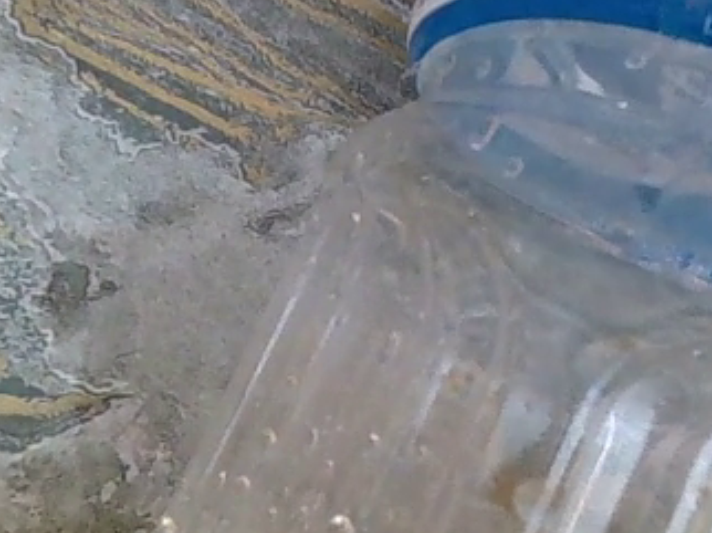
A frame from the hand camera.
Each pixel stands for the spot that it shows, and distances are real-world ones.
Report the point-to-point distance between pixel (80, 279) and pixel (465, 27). 5.0 cm.
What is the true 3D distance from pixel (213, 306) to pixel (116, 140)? 2.1 cm.
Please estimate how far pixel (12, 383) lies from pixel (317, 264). 3.5 cm.
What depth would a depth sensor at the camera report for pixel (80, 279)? 10.0 cm.
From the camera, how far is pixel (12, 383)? 9.8 cm.
